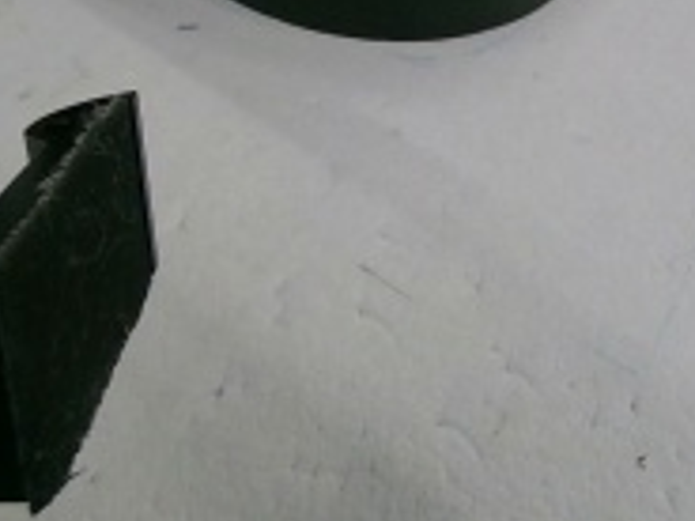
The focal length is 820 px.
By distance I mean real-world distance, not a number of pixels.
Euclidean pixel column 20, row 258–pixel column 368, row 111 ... 14.9 cm
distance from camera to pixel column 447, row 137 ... 21.2 cm
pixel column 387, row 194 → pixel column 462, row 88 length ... 4.4 cm
